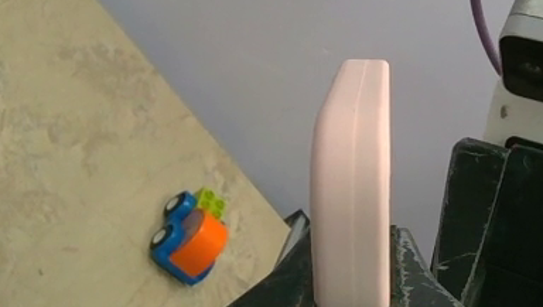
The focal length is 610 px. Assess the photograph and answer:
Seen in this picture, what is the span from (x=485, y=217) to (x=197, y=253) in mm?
417

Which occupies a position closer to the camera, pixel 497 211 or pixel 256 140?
pixel 497 211

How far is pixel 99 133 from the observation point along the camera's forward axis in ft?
2.118

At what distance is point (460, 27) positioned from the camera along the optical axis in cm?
67.7

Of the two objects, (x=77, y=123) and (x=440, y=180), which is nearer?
(x=77, y=123)

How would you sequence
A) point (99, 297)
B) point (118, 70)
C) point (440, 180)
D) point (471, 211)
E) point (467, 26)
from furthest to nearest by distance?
1. point (440, 180)
2. point (118, 70)
3. point (467, 26)
4. point (99, 297)
5. point (471, 211)

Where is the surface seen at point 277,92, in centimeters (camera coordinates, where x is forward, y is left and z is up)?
(77.5, -1.1, 7.7)

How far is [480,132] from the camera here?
0.723 meters

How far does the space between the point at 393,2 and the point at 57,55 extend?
360 millimetres

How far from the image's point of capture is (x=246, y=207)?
77.1 centimetres

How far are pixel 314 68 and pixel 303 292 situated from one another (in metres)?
0.663

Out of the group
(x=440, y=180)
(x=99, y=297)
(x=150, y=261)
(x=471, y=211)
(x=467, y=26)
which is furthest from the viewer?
(x=440, y=180)

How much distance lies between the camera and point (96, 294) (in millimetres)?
543

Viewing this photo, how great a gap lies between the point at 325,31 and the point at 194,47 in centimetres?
16.7

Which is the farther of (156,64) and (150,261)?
(156,64)

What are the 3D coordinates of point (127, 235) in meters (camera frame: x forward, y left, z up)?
(0.603, 0.129, -0.076)

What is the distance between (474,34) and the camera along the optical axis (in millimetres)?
676

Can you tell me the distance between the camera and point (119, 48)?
2.434ft

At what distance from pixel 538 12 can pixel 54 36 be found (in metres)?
0.568

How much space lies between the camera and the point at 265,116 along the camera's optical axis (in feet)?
2.607

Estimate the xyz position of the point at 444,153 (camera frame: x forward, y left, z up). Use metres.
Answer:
(0.749, -0.220, 0.000)

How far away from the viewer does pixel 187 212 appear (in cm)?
63.8

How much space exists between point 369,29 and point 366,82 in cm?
62.0
